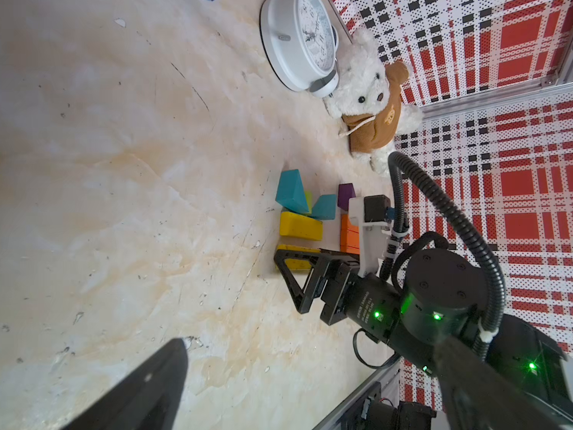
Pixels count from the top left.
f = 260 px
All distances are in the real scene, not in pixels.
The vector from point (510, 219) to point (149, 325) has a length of 33.7 in.
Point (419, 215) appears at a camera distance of 31.7 in.
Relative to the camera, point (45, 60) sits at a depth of 6.8 in.
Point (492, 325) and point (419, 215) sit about 27.8 in from each other.
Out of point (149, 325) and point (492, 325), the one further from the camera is point (149, 325).
